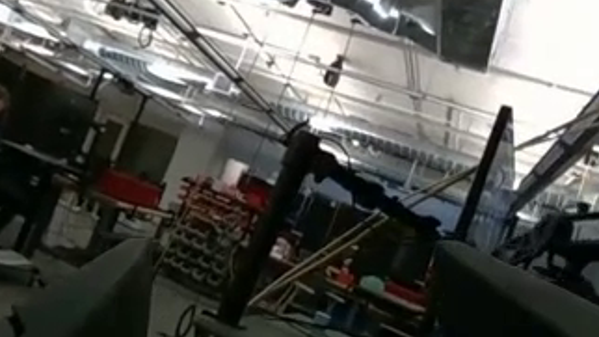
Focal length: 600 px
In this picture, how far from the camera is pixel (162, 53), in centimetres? roughly 478.9 cm
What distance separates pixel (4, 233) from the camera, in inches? roughly 139.1 in
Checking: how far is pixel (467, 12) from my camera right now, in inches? roughly 115.3 in
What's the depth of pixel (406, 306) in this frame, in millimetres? roughly 3421 mm
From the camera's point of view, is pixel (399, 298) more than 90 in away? yes
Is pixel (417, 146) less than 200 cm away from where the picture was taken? no
